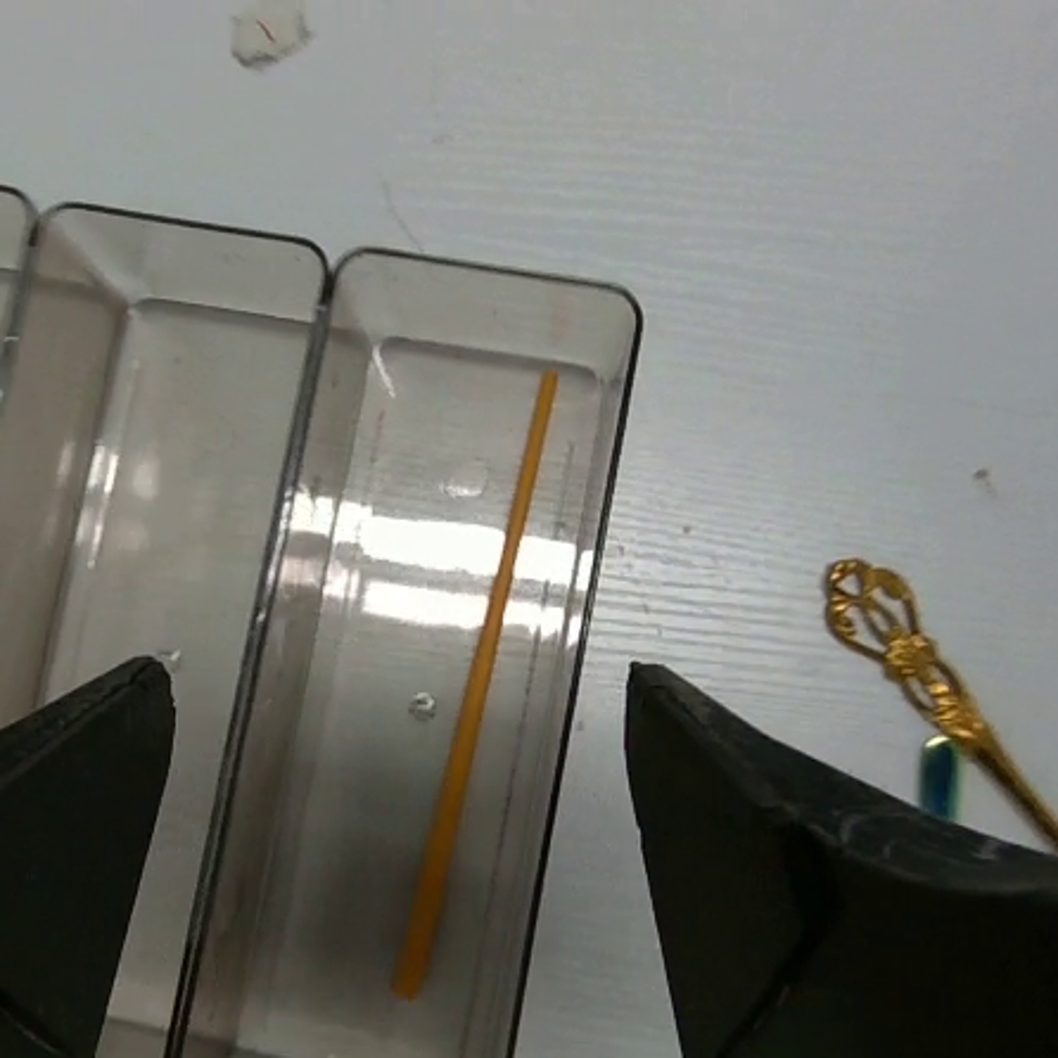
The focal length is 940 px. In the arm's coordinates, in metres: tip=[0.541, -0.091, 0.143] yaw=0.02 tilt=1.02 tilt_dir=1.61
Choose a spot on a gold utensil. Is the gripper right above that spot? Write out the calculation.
Gold utensil: at (869, 603)
Going straight down, the gripper lands at: (430, 694)
Gap right in the picture ~ 0.129 m
Gap up in the picture ~ 0.026 m
Picture right, in the arm's axes = (cos(yaw), sin(yaw)) = (cos(0.02), sin(0.02)) = (1.000, 0.020)
Picture up, in the arm's axes = (-sin(yaw), cos(yaw)) = (-0.020, 1.000)
Move = gap right * picture right + gap up * picture up = 0.129 * (1.000, 0.020) + 0.026 * (-0.020, 1.000) = (0.128, 0.029) m
Target = tip + move = (0.541, -0.091) + (0.128, 0.029) = (0.669, -0.062) m
Distance to move = sqrt(0.128**2 + 0.029**2) = 0.131 m
Lined up (within 0.02 m)? 0.131 >= 0.02, so no
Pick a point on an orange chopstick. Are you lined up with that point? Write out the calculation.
Orange chopstick: at (416, 950)
Going straight down, the gripper lands at: (430, 694)
Gap right in the picture ~ -0.004 m
Gap up in the picture ~ -0.075 m
Picture right, in the arm's axes = (cos(yaw), sin(yaw)) = (cos(0.02), sin(0.02)) = (1.000, 0.020)
Picture up, in the arm's axes = (-sin(yaw), cos(yaw)) = (-0.020, 1.000)
Move = gap right * picture right + gap up * picture up = -0.004 * (1.000, 0.020) + (-0.075) * (-0.020, 1.000) = (-0.003, -0.075) m
Target = tip + move = (0.541, -0.091) + (-0.003, -0.075) = (0.538, -0.166) m
Distance to move = sqrt((-0.003)**2 + (-0.075)**2) = 0.075 m
Lined up (within 0.02 m)? 0.075 >= 0.02, so no
